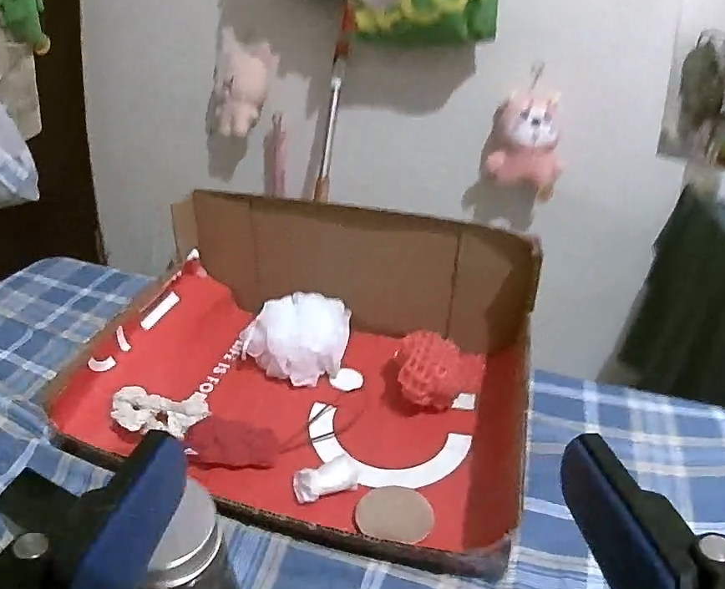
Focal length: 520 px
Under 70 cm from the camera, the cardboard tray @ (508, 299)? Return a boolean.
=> True
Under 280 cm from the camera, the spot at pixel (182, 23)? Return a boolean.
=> True
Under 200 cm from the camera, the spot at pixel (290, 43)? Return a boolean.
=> True
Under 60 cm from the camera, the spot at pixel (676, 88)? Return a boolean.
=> False
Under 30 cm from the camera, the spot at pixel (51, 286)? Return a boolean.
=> False
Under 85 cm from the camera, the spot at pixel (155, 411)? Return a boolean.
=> True
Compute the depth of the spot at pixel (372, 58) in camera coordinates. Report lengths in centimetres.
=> The spot at pixel (372, 58) sits about 120.4 cm away.
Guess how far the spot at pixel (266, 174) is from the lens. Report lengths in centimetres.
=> About 144.2 cm.
